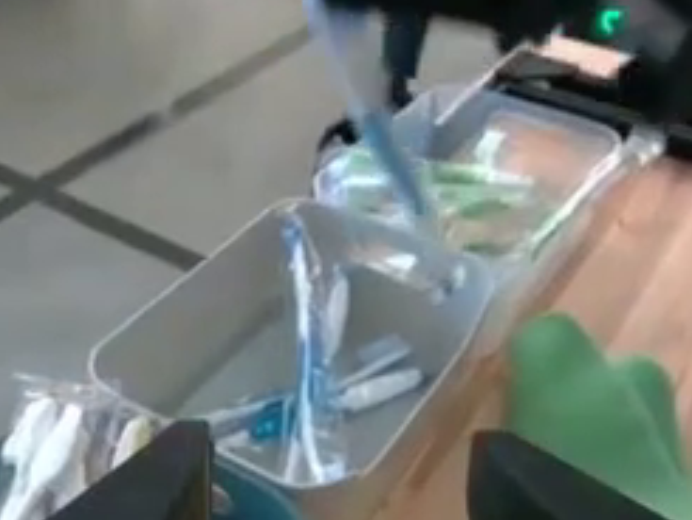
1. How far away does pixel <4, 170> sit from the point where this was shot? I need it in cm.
238.3
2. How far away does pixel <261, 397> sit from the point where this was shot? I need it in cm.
48.6
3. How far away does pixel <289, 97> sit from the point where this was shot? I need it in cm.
285.7
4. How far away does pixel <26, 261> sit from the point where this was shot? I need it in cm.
205.9
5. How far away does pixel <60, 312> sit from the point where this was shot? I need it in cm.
190.9
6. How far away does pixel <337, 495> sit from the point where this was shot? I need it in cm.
38.1
